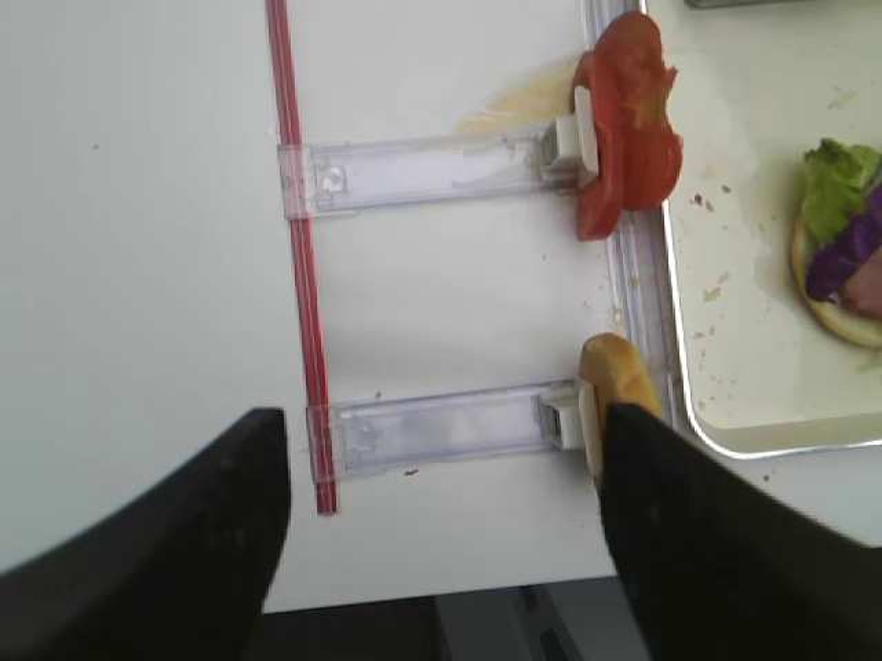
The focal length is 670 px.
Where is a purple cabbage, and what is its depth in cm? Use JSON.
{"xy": [837, 260], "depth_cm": 32.7}
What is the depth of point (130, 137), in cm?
35.1
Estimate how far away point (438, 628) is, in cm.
35.2
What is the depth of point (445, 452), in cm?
35.1
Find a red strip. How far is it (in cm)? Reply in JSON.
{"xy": [308, 289], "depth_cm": 35.1}
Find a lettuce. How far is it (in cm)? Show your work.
Position in the image: (837, 171)
Edges: (826, 242), (846, 146)
Size in the image = sqrt((846 - 826)^2 + (242 - 146)^2) = 98 px
Real size: about 4.6 cm
Distance from the camera = focal length * real size / size in the image = 670 * 4.6 / 98 = 31.4 cm
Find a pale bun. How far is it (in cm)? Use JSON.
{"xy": [862, 331], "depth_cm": 34.2}
